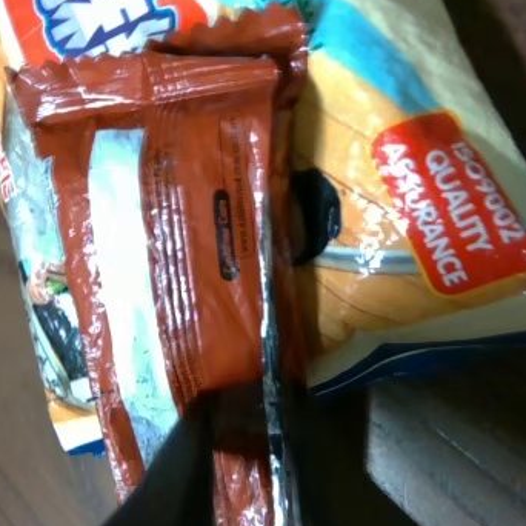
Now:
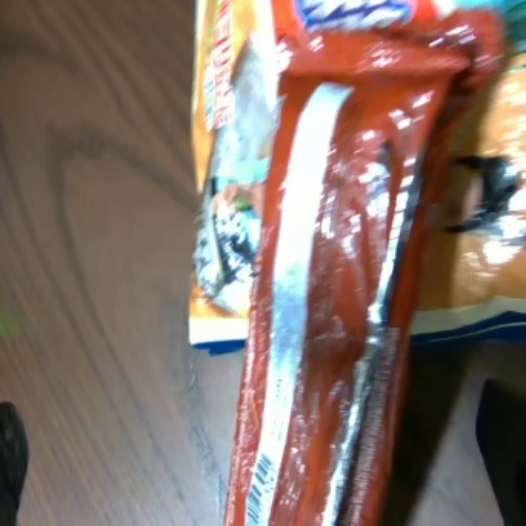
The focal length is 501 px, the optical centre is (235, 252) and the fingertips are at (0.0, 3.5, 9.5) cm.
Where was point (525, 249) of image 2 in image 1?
[366, 274]
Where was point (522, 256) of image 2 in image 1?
[365, 282]
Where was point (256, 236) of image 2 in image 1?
[73, 321]
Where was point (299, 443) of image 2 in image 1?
out of view
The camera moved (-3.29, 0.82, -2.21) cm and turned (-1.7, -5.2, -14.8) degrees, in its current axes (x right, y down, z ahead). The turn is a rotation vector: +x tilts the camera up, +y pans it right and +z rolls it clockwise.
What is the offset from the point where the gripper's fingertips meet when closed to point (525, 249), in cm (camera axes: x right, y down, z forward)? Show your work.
In image 1: (366, 274)
Lens distortion: small
Without the rotation = (366, 274) rotated by (1.7, 5.2, 14.8) degrees = (407, 299)
Parallax in x = 407 − 525 = -118 px
Pixels from centre = 407 − 235 = 172 px
Depth = (focal length × move right − pixels from centre × move ahead) / parallax = (501 × (-3.29) − 172 × (-2.21)) / (-118) = (-1648.29 − (-380.12)) / (-118) = -1268.17 / (-118) = 10.7 cm
Right of the camera = (x − centre x) × depth / focal length = (525 − 235) × 10.7 / 501 = 6.2 cm
Down from the camera = (y − centre y) × depth / focal length = (249 − 252) × 10.7 / 501 = -0.1 cm
Offset = (right, down, depth) − fingertips = (6.2, -0.1, 10.7) − (0.0, 3.5, 9.5) = (6.2, -3.6, 1.2) cm
Would the fingertips close on that exact spot? no
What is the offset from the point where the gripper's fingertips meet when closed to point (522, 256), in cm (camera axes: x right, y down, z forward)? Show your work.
In image 1: (365, 282)
Lens distortion: small
Without the rotation = (365, 282) rotated by (1.7, 5.2, 14.8) degrees = (403, 307)
Parallax in x = 403 − 522 = -119 px
Pixels from centre = 403 − 235 = 168 px
Depth = (focal length × move right − pixels from centre × move ahead) / parallax = (501 × (-3.29) − 168 × (-2.21)) / (-119) = (-1648.29 − (-371.28)) / (-119) = -1277.01 / (-119) = 10.7 cm
Right of the camera = (x − centre x) × depth / focal length = (522 − 235) × 10.7 / 501 = 6.1 cm
Down from the camera = (y − centre y) × depth / focal length = (256 − 252) × 10.7 / 501 = 0.1 cm
Offset = (right, down, depth) − fingertips = (6.1, 0.1, 10.7) − (0.0, 3.5, 9.5) = (6.1, -3.4, 1.2) cm
Would the fingertips close on that exact spot? no
